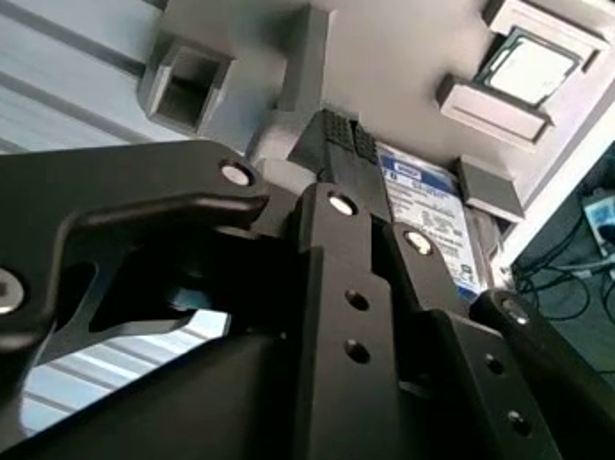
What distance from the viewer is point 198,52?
345mm

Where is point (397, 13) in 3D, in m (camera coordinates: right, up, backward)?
(0.044, 0.105, -0.338)

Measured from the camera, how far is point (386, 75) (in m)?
0.357

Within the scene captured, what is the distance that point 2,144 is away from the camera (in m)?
0.399

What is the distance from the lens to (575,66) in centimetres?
33.8

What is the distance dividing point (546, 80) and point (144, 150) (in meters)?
0.286

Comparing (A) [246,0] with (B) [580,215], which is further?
(B) [580,215]

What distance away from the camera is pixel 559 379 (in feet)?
0.359

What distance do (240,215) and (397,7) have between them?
0.257 m

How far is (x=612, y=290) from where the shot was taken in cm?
148.5

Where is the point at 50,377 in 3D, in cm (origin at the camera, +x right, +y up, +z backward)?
(-18.5, -10.6, -50.6)

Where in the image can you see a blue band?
(402,171)

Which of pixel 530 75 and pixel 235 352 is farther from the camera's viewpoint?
pixel 530 75

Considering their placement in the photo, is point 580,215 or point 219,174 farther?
point 580,215

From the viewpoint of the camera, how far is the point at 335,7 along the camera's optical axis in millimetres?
338

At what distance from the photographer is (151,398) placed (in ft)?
0.244

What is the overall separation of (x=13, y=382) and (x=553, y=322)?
62.59 inches

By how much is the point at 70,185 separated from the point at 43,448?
0.122 feet
